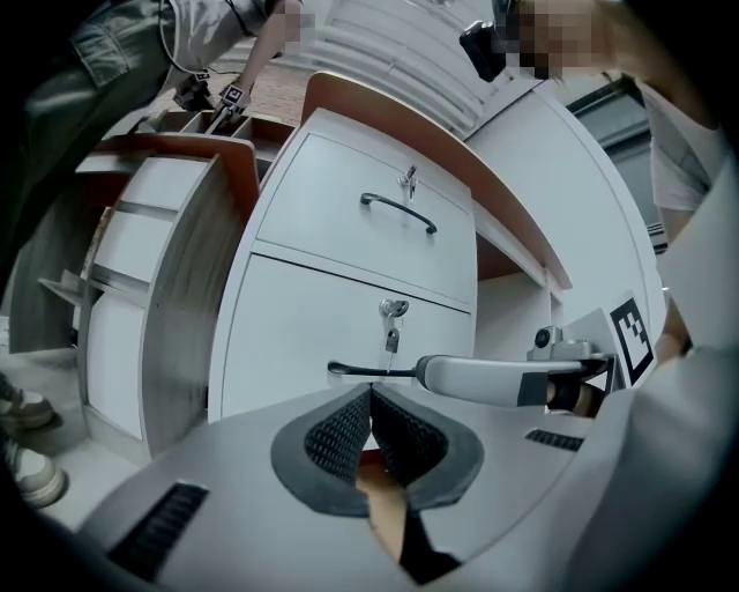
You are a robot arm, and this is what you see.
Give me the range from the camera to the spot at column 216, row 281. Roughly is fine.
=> Its depth is about 450mm.
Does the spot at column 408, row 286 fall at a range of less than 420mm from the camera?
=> Yep
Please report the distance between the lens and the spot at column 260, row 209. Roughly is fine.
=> The spot at column 260, row 209 sits about 147mm away.
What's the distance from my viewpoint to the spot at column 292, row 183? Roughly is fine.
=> Looks like 164mm.
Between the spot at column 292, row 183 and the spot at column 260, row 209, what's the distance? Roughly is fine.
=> Straight line: 48mm.
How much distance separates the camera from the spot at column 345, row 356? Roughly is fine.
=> Roughly 166mm.
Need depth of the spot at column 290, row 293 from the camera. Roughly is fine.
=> Roughly 153mm from the viewpoint.
